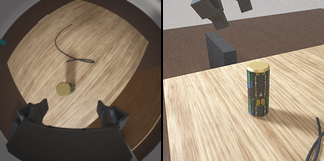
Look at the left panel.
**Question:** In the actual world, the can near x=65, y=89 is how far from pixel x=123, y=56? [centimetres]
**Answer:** approximately 38.5 centimetres

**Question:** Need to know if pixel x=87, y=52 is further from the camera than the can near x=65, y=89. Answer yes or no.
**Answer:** yes

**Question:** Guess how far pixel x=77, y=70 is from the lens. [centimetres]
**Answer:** approximately 37.6 centimetres

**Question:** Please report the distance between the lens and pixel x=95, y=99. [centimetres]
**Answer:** approximately 36.0 centimetres

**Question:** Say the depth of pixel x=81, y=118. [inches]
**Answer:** approximately 14.1 inches

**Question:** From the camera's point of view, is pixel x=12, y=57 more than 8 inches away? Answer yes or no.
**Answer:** yes

